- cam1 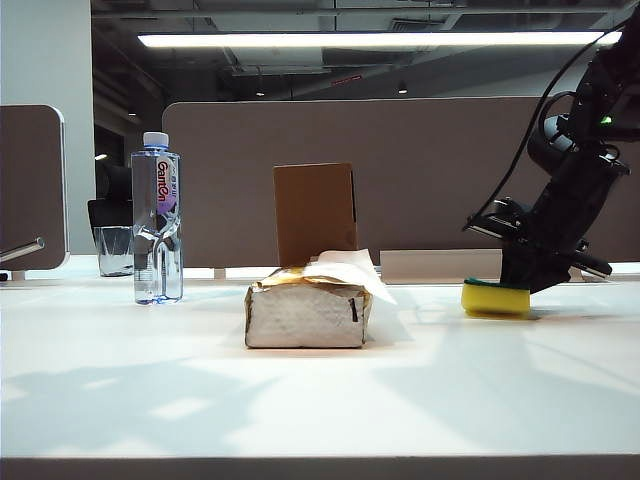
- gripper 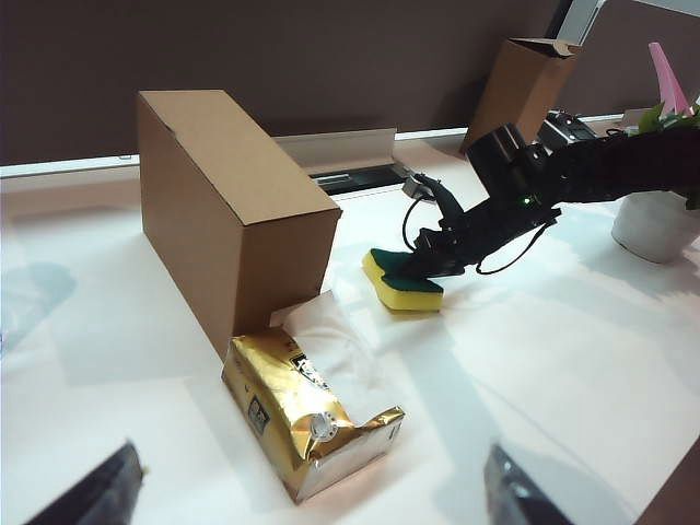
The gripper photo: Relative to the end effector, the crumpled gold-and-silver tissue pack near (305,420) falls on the left.
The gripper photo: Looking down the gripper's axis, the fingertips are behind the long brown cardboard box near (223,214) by 297 mm.
